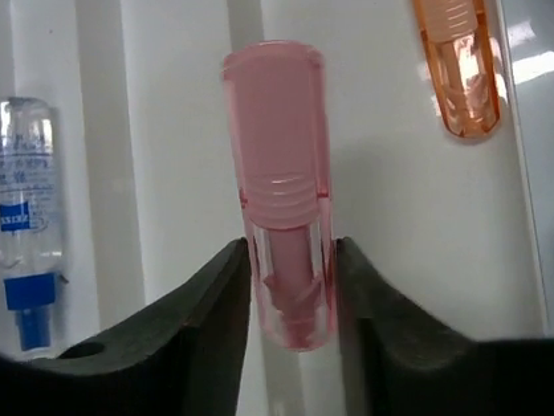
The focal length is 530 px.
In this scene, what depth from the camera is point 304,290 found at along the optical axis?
0.483ft

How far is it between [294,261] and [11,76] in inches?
9.32

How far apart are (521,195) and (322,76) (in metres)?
0.099

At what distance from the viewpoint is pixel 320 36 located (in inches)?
8.84

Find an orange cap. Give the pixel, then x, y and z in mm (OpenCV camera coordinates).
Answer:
(451, 19), at (65, -71, 188)

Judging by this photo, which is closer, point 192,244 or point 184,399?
point 184,399

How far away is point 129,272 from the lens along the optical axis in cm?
25.8

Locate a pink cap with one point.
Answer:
(273, 138)

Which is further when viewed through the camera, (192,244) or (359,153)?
(192,244)

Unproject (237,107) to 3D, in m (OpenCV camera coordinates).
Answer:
(-0.010, -0.027, 0.142)

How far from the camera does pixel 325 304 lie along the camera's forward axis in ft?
0.489

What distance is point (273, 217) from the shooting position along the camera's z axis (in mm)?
146

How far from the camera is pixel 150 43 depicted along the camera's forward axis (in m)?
0.264

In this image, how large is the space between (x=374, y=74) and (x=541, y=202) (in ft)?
0.273

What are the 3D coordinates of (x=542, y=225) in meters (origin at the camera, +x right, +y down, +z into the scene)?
(0.099, 0.007, 0.189)

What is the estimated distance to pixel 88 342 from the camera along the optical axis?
82mm

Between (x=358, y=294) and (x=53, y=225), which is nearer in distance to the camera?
(x=358, y=294)

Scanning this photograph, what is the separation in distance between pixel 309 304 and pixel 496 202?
9.3 cm

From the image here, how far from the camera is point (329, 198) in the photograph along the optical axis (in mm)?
146
